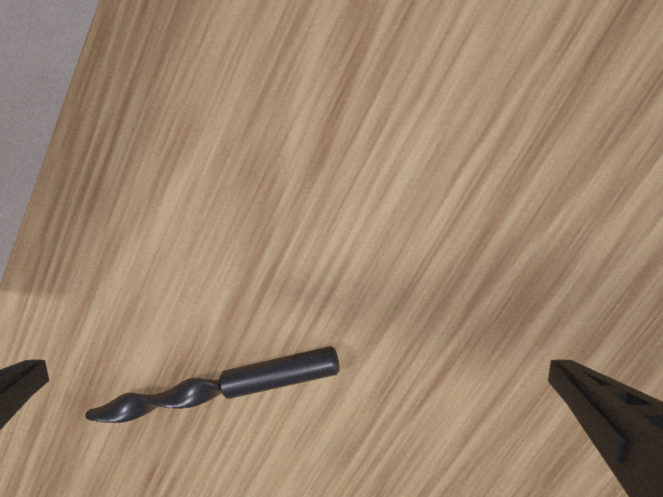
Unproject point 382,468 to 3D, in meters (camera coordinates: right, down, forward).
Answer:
(0.020, 0.088, 0.175)

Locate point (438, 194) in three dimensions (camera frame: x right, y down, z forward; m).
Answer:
(0.036, -0.018, 0.147)

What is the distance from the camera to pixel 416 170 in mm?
145

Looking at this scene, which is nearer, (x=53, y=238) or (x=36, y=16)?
(x=36, y=16)

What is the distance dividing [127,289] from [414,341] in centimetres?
10.7

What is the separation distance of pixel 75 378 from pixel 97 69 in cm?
11.5

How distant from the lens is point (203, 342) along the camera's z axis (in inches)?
6.46

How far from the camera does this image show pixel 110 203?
0.152 metres

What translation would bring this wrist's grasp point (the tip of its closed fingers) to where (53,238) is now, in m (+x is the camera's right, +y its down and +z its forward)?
(-0.092, -0.030, 0.061)

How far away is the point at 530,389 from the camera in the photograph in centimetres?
16.3

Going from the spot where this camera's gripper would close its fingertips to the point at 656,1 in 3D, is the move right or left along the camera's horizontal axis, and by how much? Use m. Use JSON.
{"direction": "right", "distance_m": 0.105}

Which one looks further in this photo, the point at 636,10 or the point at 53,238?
the point at 53,238

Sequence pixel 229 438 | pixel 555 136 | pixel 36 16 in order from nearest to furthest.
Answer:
pixel 36 16 → pixel 555 136 → pixel 229 438

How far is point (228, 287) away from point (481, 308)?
0.299ft

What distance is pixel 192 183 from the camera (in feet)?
0.490

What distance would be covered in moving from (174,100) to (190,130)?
0.010 meters

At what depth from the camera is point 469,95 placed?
13.9 centimetres

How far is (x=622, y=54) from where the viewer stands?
13.4 centimetres

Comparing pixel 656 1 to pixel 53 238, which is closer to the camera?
pixel 656 1

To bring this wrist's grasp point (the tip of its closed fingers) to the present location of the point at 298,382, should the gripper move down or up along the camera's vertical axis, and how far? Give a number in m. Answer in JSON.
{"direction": "down", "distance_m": 0.021}

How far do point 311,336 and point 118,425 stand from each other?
0.289 ft

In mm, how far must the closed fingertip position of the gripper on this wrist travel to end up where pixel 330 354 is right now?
60

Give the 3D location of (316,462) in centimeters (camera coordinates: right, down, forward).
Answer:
(-0.6, 8.6, 17.5)

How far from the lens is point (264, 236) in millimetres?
153

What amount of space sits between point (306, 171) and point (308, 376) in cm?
7.2

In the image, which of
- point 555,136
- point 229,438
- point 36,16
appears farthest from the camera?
point 229,438

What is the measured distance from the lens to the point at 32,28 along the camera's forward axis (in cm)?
11.7
